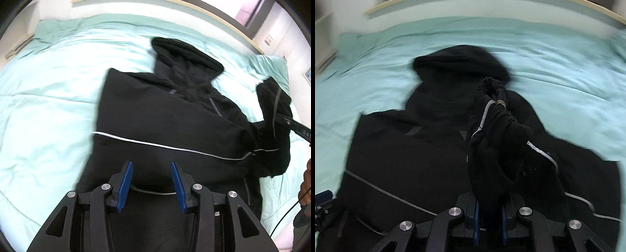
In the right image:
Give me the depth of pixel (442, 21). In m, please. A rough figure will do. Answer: 0.69 metres
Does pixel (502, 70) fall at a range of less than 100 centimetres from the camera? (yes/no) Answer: yes
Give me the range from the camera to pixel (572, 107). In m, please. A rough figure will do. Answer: 0.41 metres
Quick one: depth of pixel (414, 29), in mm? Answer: 716 millimetres
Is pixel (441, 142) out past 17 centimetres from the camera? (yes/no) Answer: yes
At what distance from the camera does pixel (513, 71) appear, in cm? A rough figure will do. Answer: 52 centimetres
